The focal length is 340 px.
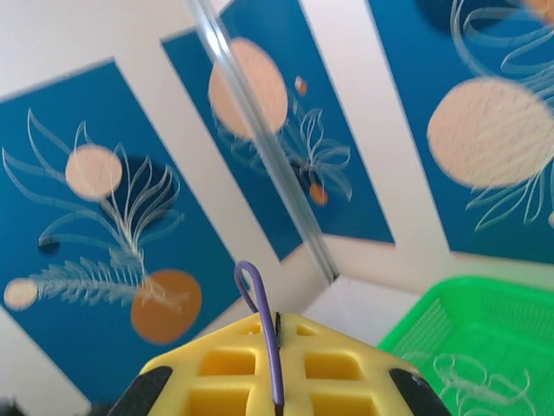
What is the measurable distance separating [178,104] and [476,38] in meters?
0.583

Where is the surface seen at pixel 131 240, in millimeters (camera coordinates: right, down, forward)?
(-303, 68, 712)

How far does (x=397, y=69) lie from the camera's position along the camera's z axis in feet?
1.759

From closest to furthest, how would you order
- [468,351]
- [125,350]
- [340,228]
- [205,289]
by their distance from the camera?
[468,351], [125,350], [205,289], [340,228]

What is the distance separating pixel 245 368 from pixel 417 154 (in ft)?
1.951

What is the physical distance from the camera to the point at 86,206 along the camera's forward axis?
2.182 feet

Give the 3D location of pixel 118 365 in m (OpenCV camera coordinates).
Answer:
(-0.326, 0.325, 0.698)

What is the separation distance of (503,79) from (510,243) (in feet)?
0.885

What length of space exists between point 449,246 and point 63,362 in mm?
773

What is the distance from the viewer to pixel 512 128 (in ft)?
1.512

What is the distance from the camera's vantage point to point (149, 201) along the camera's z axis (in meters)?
0.734

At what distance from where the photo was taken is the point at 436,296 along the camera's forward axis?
62.6cm

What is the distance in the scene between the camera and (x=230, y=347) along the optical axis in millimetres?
71

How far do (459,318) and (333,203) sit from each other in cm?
36.7

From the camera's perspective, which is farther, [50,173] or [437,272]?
[437,272]

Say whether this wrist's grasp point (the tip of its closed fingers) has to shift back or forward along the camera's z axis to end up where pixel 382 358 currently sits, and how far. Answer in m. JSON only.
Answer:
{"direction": "back", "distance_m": 0.027}

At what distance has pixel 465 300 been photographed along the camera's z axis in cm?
62.5

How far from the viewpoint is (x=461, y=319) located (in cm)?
63.7

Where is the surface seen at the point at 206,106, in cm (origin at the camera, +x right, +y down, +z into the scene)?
(-16.3, -24.1, 80.5)

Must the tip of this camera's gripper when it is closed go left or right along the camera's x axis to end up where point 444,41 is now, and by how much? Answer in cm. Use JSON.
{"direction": "right", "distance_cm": 23.2}

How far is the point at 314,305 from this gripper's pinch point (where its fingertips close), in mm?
863

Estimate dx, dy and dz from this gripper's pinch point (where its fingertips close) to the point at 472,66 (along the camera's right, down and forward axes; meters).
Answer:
(0.265, -0.225, 0.362)

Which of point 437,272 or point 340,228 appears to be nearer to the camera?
point 437,272

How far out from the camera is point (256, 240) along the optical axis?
2.916ft

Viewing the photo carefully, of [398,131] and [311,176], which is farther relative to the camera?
[311,176]

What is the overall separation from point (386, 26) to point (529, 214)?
1.170ft

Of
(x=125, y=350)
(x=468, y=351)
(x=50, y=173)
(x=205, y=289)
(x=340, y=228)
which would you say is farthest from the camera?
(x=340, y=228)
